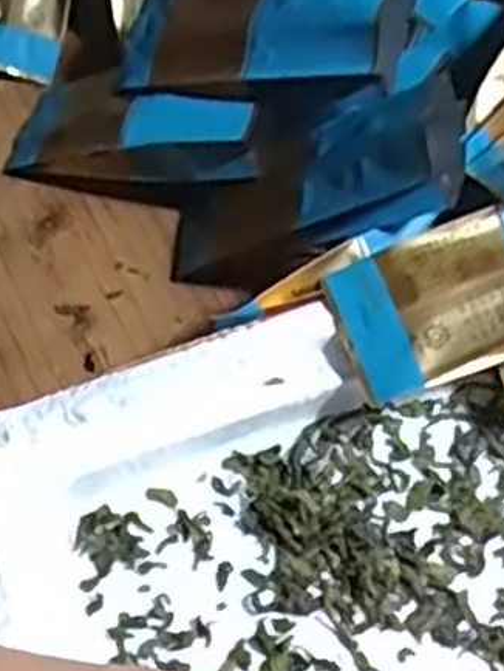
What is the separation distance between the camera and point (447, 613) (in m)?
0.355

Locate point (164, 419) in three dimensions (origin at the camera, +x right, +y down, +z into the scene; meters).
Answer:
(-0.032, 0.031, 0.370)

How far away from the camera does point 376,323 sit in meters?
0.379

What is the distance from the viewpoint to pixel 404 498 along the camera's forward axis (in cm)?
38.1

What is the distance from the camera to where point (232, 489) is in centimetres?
37.9

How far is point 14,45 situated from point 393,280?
0.258 meters

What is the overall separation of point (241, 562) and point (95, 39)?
305mm

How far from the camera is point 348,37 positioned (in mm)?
423

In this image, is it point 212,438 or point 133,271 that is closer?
point 212,438

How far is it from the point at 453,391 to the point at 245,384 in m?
0.088

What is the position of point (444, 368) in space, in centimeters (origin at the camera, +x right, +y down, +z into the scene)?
(6.9, 1.3, 36.9)

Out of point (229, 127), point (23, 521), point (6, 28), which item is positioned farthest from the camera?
point (6, 28)

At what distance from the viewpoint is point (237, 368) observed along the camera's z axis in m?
0.379

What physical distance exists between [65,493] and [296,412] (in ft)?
0.306

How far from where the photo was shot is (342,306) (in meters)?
0.389

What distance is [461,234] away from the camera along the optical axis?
1.269 feet

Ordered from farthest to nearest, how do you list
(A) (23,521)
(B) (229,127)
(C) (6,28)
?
(C) (6,28), (B) (229,127), (A) (23,521)

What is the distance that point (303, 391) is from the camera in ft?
1.260

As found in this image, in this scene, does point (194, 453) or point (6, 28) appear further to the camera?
point (6, 28)

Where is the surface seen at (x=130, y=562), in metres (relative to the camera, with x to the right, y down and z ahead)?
(-0.044, 0.082, 0.358)

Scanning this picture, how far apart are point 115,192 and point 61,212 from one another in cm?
2.7

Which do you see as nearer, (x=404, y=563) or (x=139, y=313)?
(x=404, y=563)

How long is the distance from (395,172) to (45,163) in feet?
0.577
